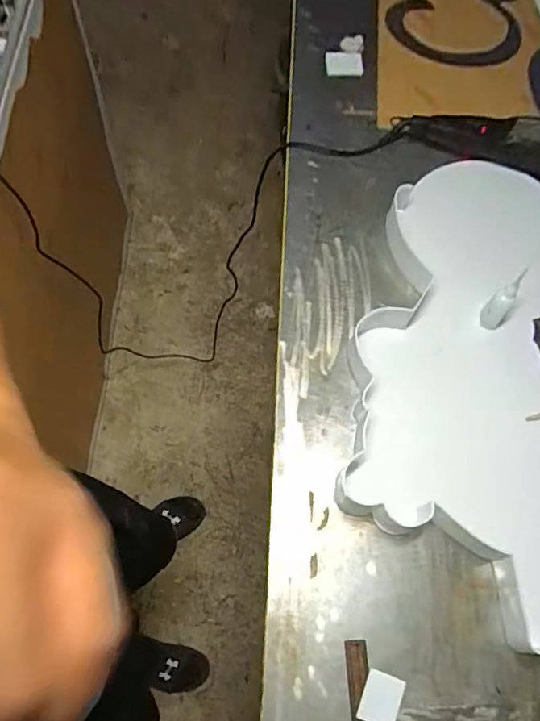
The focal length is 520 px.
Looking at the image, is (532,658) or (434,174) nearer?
(532,658)

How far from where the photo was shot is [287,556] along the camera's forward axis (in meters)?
0.679

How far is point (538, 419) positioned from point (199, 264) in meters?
1.319

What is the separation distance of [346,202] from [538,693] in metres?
0.821

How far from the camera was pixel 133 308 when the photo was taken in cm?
178.8

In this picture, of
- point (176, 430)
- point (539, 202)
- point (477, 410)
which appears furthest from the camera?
point (176, 430)

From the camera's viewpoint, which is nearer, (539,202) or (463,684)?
(463,684)

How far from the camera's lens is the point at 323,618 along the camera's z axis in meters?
0.638

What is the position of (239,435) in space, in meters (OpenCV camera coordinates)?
(-0.094, 0.252, 1.575)

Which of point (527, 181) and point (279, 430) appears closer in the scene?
point (279, 430)

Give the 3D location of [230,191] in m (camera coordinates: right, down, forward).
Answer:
(-0.153, -0.565, 2.104)

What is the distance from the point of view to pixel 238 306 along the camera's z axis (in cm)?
176.8

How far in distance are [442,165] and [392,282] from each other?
0.265 m

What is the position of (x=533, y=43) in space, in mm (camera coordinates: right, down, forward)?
(537, -610, 1279)

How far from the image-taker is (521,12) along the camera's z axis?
1.280 m

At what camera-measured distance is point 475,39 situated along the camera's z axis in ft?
4.263

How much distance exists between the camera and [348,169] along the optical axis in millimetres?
1028

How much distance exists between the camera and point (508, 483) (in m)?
0.776

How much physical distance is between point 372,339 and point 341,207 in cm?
27.0

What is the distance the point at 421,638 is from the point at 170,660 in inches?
33.40

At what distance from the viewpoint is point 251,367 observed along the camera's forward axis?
5.577ft

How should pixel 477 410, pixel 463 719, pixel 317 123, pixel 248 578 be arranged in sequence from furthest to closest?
pixel 248 578, pixel 317 123, pixel 477 410, pixel 463 719

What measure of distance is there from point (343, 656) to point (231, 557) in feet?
2.718
